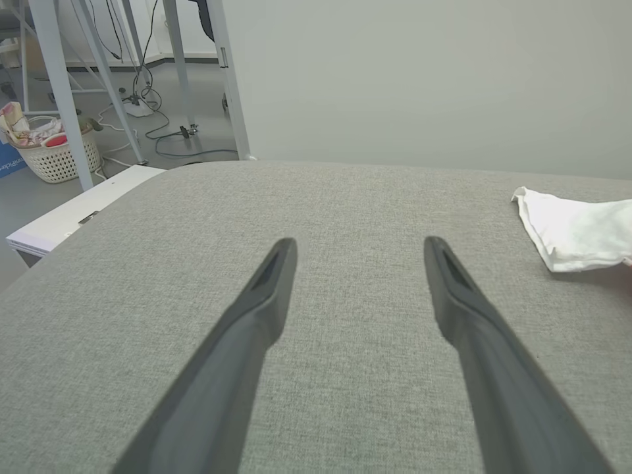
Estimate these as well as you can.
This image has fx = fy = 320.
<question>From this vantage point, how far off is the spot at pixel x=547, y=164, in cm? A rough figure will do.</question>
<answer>The z-distance from the camera to the spot at pixel x=547, y=164 is 55 cm.</answer>
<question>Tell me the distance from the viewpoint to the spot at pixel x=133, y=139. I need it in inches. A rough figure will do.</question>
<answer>From where the picture was taken, the spot at pixel x=133, y=139 is about 49 in away.</answer>
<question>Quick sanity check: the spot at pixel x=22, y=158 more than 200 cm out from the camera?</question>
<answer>Nope.</answer>
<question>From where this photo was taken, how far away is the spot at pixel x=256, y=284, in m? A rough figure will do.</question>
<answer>Relative to the camera, the spot at pixel x=256, y=284 sits at a depth of 0.09 m.</answer>
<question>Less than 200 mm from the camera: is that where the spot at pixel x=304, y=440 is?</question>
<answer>Yep.</answer>
